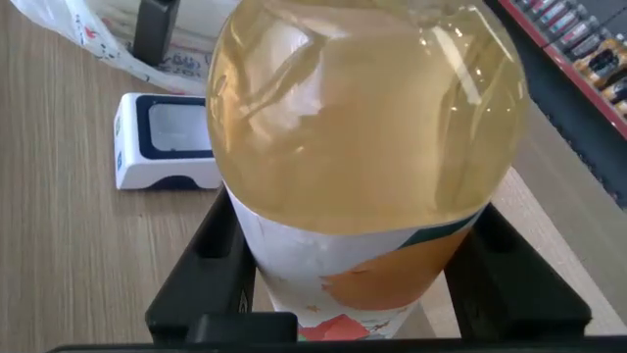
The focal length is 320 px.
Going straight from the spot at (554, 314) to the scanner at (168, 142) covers 13.4 inches.
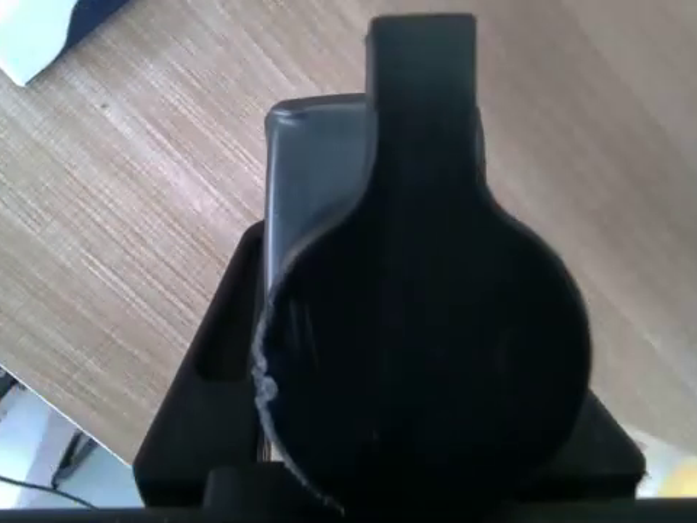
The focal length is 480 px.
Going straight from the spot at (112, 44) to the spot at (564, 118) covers 10.4 inches.
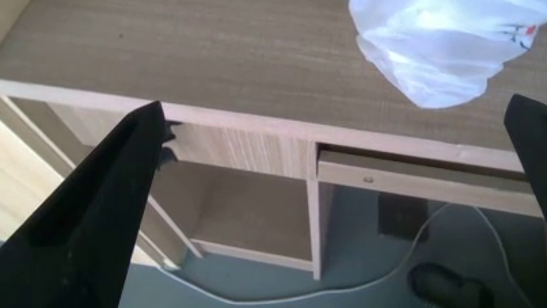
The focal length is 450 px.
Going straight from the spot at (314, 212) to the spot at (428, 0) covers 15.4 inches.
